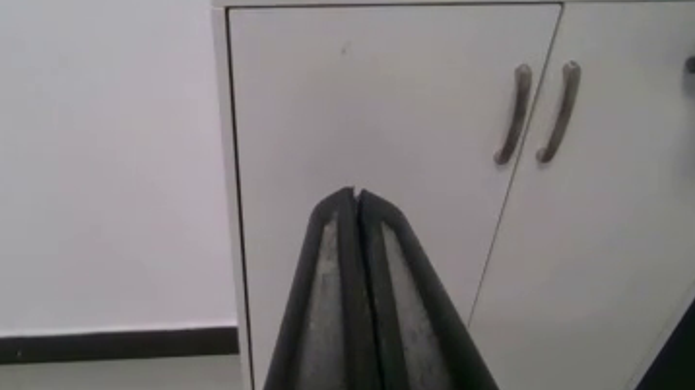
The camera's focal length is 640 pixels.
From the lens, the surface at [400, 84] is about 567 mm away.
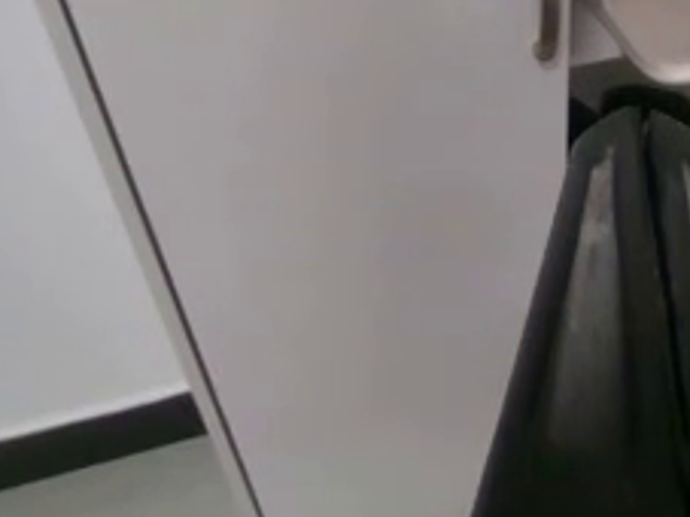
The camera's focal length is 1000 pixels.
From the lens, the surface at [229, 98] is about 577 mm away.
